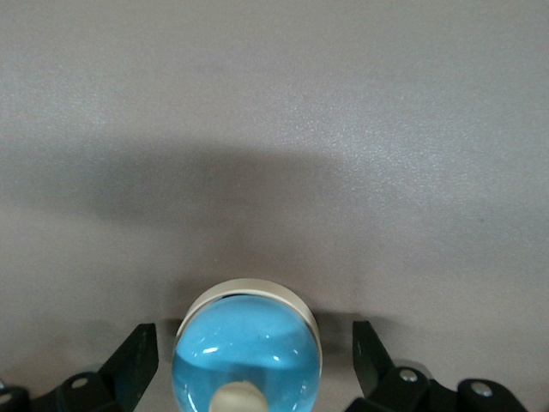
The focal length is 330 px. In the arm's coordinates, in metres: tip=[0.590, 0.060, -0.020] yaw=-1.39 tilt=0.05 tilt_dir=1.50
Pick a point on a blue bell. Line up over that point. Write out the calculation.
Blue bell: pixel (247, 356)
Spot straight below the gripper: (254, 328)
Gap right in the picture ≈ 0.002 m
Gap up in the picture ≈ 0.011 m (as if seen from straight overhead; perspective puts the point's pixel below the landing spot)
Picture right, in the arm's axes = (cos(yaw), sin(yaw)) = (cos(-1.39), sin(-1.39)) = (0.180, -0.984)
Picture up, in the arm's axes = (-sin(yaw), cos(yaw)) = (0.984, 0.180)
Move = gap right × picture right + gap up × picture up = 0.002 × (0.180, -0.984) + 0.011 × (0.984, 0.180) = (0.011, 0.000) m
Goal = tip + move = (0.590, 0.060) + (0.011, 0.000) = (0.601, 0.060) m
Length of the move = √(0.011² + 0.000²) = 0.011 m
Lined up before the move (within 0.02 m)? 0.011 < 0.02, so yes
